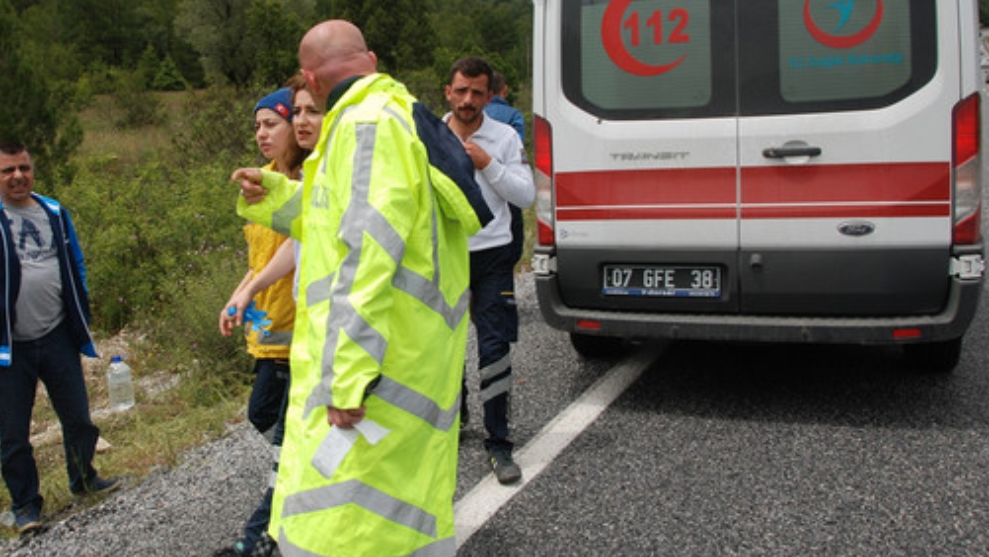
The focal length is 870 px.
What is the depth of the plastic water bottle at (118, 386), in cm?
576.2
